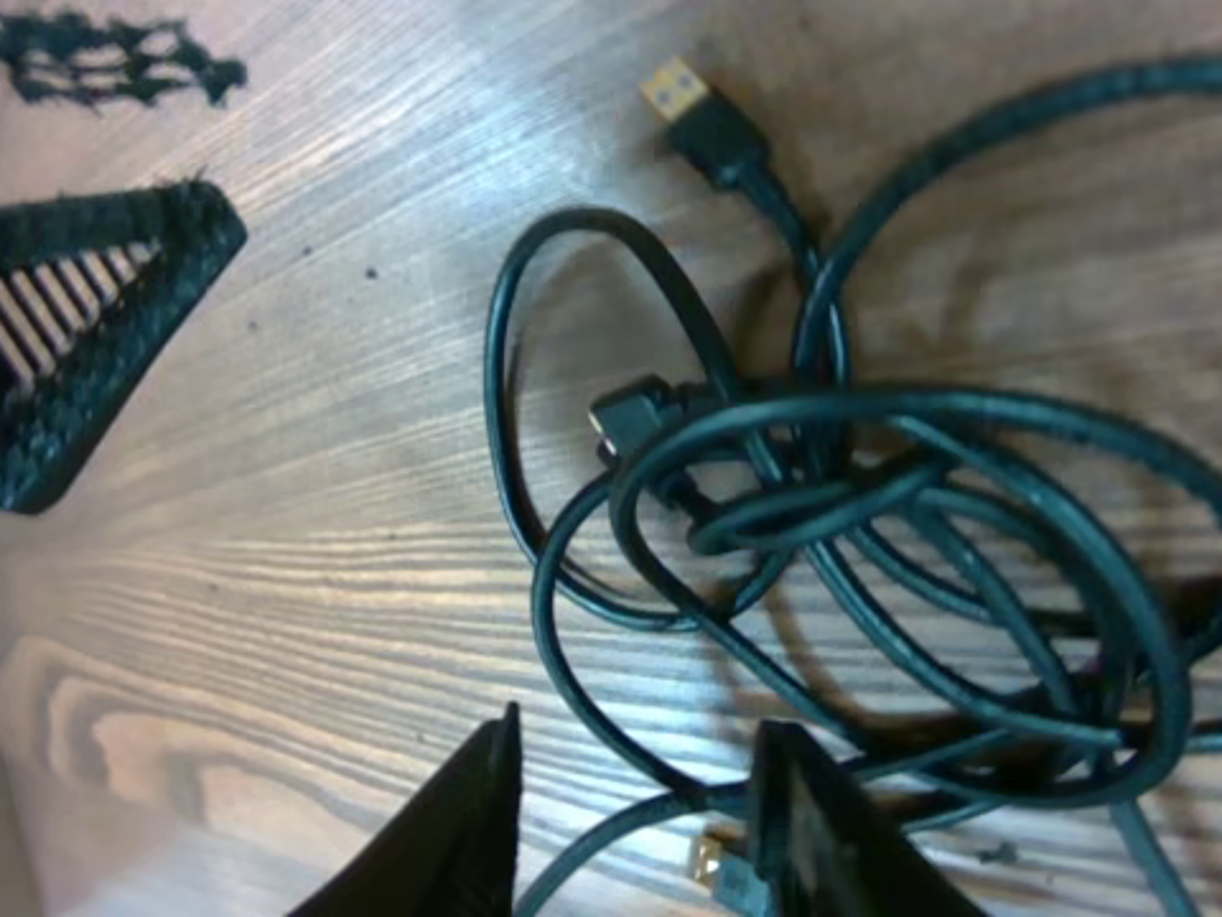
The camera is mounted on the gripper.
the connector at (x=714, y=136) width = 1.5 centimetres.
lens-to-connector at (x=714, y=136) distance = 17.8 centimetres.
